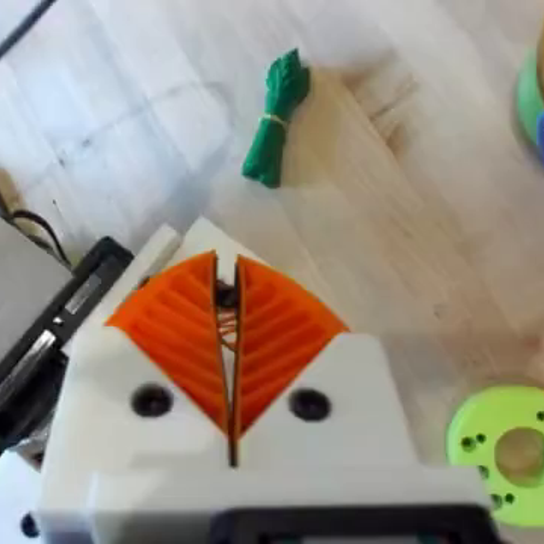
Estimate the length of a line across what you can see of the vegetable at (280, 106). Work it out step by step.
Physical size ≈ 10.3 cm
Edges: (261, 182), (296, 49)
Apparent size = √((296 - 261)² + (182 - 49)²) = 138 px
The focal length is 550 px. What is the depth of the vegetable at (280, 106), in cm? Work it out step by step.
Distance = focal length × physical size / apparent size = 550 × 10.3 / 138 = 41.1 cm
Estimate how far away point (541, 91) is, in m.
0.324
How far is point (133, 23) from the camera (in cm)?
46.6
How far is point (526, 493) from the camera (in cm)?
35.3
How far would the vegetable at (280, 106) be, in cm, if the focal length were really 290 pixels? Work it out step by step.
Distance = focal length × physical size / apparent size = 290 × 10.3 / 138 = 21.6 cm
